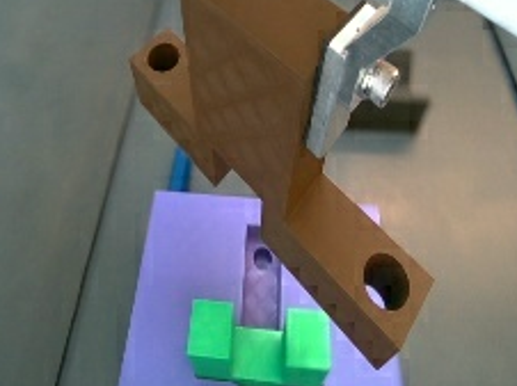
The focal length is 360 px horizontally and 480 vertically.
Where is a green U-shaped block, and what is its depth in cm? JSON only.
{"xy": [296, 357], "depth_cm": 24.8}
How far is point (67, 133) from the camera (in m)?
0.41
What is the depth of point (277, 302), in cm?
33.5
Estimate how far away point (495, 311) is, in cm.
35.7
